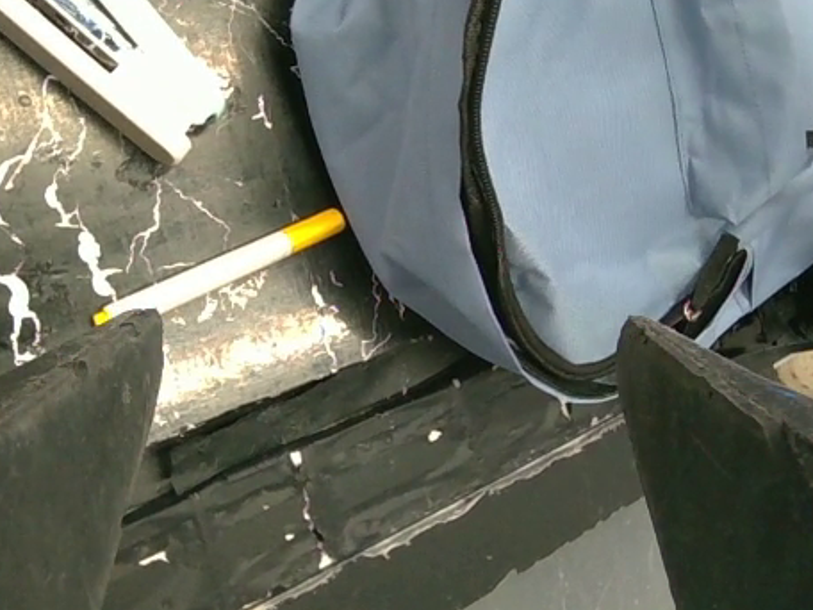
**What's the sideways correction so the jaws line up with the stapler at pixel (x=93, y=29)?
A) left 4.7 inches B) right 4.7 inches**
A

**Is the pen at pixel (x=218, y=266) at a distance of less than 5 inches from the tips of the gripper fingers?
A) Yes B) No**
B

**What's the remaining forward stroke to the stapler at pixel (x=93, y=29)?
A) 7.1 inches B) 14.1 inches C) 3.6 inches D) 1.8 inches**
A

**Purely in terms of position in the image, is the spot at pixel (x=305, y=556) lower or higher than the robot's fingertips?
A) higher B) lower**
B

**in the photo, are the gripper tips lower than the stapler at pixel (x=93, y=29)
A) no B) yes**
B

